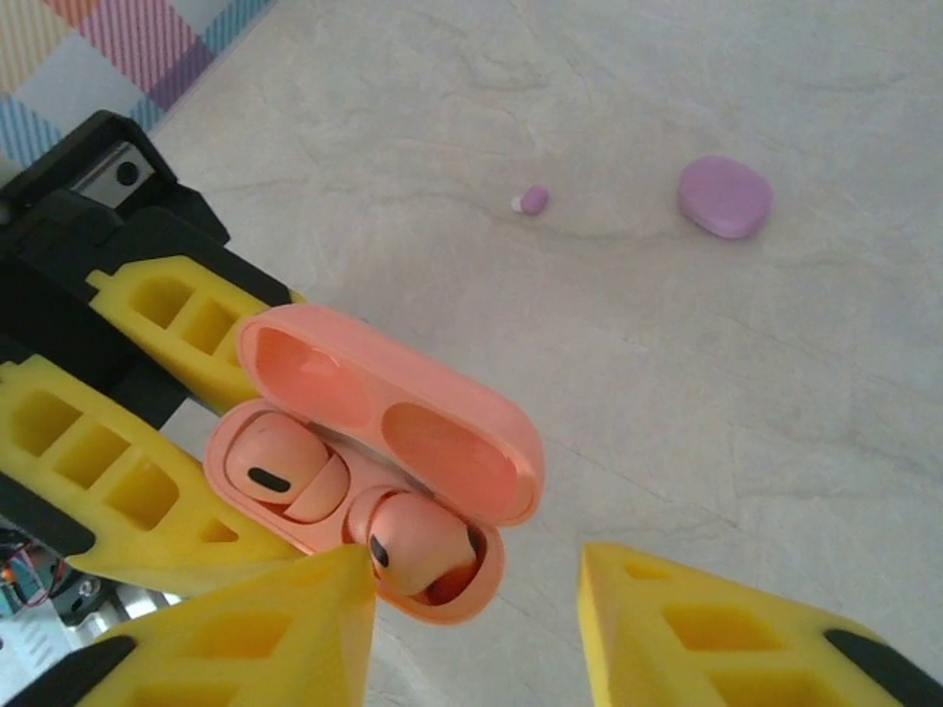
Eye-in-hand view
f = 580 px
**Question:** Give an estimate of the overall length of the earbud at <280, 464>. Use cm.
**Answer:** 2.0 centimetres

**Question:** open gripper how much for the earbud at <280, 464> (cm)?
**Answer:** 1.4 centimetres

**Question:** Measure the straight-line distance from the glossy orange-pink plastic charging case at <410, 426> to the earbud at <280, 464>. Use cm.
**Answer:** 2.3 centimetres

